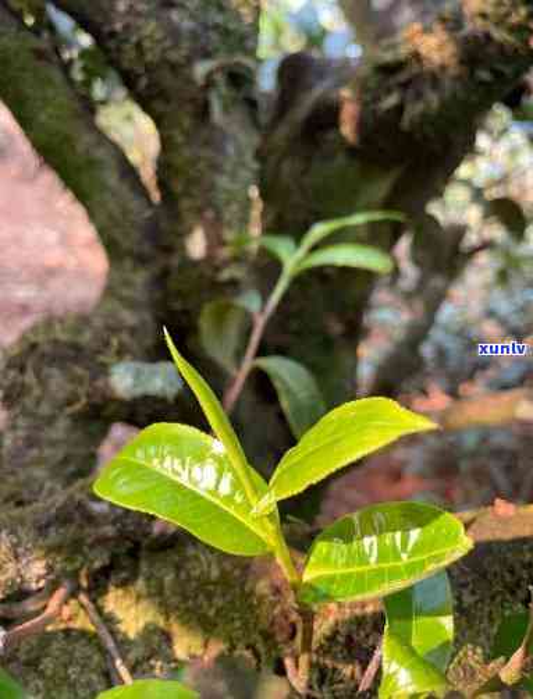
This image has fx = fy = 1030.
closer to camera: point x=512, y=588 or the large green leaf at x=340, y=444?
large green leaf at x=340, y=444
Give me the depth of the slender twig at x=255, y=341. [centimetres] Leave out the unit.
39.9
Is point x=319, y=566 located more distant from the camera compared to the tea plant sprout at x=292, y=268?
Nope
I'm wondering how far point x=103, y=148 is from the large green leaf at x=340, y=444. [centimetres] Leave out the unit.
19.1
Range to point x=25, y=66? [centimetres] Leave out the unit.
36.4
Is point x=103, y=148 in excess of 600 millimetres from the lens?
Nope
